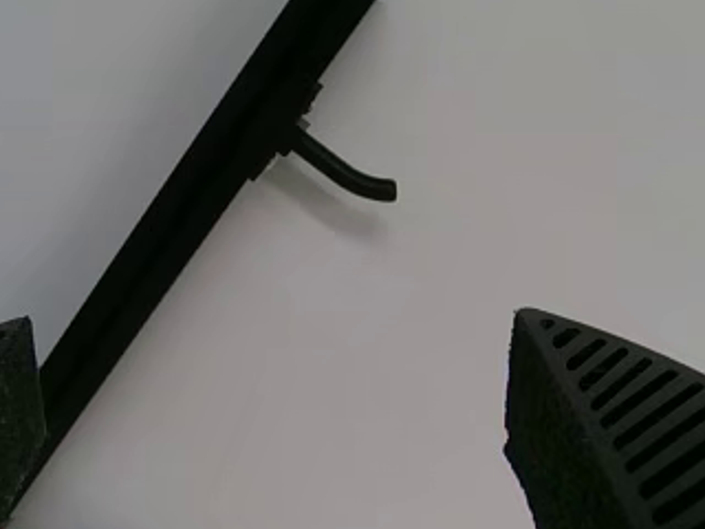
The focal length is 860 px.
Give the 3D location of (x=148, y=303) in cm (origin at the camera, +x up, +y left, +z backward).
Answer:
(-2.6, 13.3, -55.9)

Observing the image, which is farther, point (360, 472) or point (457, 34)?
point (360, 472)

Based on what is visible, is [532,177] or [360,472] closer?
[532,177]

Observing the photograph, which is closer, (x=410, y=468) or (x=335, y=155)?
(x=335, y=155)

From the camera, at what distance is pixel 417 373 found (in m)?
0.607

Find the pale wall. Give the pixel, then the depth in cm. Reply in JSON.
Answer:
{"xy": [688, 95], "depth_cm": 54.6}

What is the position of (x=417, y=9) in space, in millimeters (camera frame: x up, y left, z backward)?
(155, -40, -540)

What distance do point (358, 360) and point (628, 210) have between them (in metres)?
0.208

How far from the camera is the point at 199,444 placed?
627 mm

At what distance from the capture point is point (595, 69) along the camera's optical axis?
54.4cm

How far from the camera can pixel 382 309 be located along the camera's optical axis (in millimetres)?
595

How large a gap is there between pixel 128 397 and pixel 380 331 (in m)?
0.190

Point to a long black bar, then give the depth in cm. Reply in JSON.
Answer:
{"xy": [181, 217], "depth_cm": 53.6}

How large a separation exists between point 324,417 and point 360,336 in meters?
0.068

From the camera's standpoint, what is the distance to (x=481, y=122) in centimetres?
55.7

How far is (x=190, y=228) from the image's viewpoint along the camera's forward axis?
541 mm

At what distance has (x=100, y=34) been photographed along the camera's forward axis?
55.3cm

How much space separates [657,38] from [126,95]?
335 millimetres

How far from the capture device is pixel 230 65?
0.555 metres

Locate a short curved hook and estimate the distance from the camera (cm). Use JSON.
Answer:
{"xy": [344, 175], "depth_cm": 53.8}
